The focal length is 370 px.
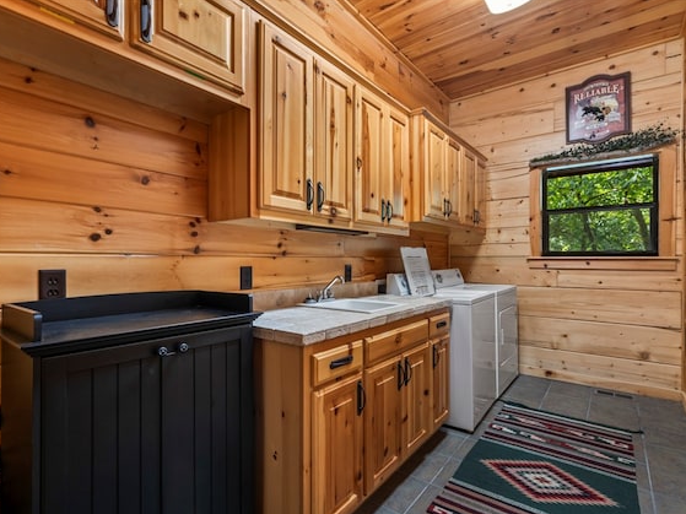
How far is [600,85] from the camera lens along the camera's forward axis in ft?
11.1

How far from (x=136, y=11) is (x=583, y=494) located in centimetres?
279

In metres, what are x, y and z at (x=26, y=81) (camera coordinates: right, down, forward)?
(-1.05, -0.58, 1.20)

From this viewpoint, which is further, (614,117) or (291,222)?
(614,117)

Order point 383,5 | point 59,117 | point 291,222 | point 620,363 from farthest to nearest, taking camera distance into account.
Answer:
point 620,363
point 383,5
point 291,222
point 59,117

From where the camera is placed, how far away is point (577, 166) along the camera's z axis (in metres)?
3.49

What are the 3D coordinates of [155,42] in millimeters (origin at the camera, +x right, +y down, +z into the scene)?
(-619, -708, 1207)

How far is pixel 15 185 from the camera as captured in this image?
46.6 inches

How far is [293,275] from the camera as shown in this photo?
2.24 metres

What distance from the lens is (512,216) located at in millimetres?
3795

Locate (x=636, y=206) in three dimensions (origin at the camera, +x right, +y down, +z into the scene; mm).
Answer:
(2540, -438, 3270)

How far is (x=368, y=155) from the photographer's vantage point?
90.0 inches

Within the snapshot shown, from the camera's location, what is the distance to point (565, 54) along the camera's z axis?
3341 millimetres

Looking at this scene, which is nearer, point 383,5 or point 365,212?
point 365,212

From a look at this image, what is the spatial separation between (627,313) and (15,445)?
13.4 ft

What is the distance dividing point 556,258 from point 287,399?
10.3 feet

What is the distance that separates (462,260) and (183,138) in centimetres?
321

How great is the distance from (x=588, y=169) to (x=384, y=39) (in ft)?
7.16

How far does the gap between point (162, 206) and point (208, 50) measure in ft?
2.14

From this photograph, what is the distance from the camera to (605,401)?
3045 millimetres

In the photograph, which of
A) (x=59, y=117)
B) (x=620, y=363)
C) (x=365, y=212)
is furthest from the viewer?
(x=620, y=363)

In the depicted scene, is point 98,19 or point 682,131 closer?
point 98,19

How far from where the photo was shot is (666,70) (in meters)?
3.13
